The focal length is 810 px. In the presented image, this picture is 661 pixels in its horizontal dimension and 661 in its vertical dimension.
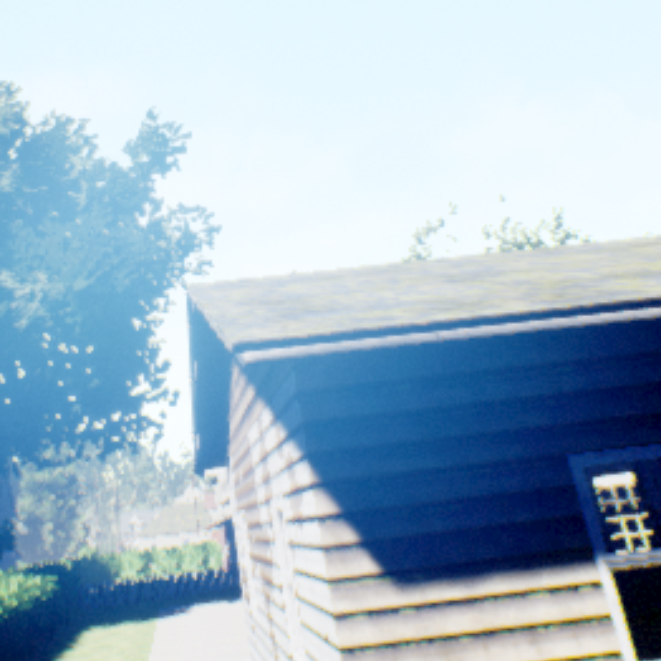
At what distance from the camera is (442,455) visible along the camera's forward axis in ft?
23.4

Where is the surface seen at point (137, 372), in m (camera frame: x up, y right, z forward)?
(-2.00, -9.57, 39.47)

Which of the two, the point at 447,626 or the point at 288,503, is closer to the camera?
the point at 447,626

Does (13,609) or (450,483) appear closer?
(450,483)

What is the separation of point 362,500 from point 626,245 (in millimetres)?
7175

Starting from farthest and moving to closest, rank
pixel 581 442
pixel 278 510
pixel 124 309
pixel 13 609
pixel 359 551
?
pixel 124 309
pixel 13 609
pixel 278 510
pixel 581 442
pixel 359 551

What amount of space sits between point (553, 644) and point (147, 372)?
36.5 m

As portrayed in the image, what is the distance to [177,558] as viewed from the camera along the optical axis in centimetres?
7623

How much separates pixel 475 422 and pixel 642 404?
4.64 ft

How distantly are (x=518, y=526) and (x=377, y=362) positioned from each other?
1612 mm

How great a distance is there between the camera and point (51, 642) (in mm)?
32556

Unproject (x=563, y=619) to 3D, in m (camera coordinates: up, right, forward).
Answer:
(-2.08, 1.65, 7.02)

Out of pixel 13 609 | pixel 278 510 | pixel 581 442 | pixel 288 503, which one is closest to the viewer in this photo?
pixel 581 442

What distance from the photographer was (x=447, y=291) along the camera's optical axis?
7.96m

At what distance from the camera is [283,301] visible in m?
8.34

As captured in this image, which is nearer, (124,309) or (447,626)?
(447,626)

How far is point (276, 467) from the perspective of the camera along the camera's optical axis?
9.01 m

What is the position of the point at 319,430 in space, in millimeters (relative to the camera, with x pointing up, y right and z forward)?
(-777, -149, 6988)

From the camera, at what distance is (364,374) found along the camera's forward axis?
23.5ft

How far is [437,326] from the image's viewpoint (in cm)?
601

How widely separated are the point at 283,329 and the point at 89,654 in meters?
25.4

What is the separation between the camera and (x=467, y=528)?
704 cm

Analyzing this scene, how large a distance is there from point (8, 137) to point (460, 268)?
107 feet
